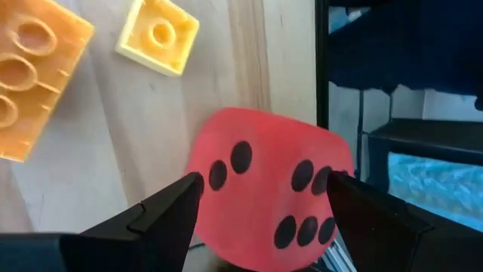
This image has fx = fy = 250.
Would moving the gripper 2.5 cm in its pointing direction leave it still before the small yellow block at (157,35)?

yes

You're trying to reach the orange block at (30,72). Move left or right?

left

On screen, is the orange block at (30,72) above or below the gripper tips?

above

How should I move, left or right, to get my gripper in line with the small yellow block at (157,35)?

left

